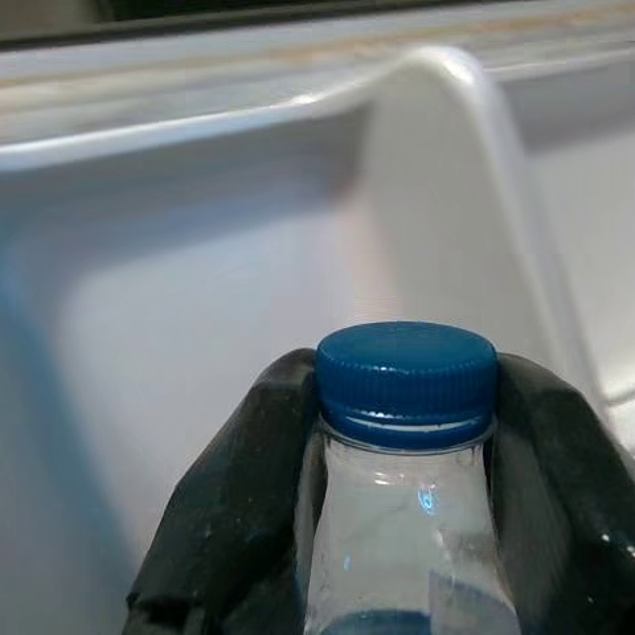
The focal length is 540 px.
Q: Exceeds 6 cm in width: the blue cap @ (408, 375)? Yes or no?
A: No.
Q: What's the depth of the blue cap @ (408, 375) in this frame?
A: 3.0 in.
